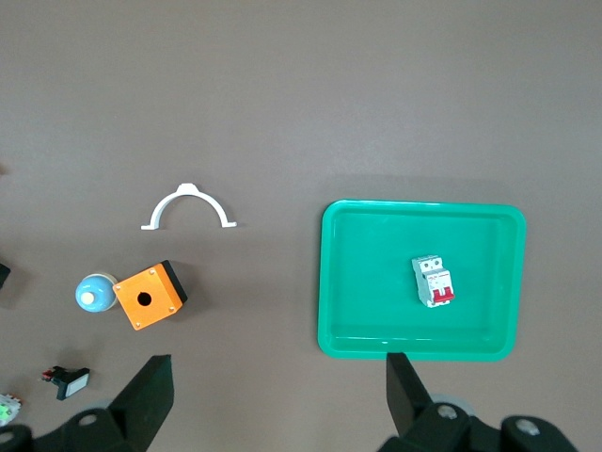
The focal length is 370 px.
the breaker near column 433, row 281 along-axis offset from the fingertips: 0.39 meters.
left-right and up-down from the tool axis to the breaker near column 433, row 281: Right by 0.21 meters and down by 0.07 meters.
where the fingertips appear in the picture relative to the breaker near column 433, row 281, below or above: Below.
